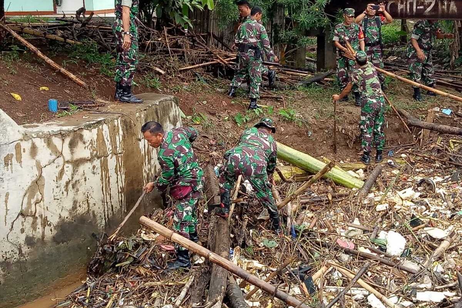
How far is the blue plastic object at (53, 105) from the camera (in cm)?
596.9
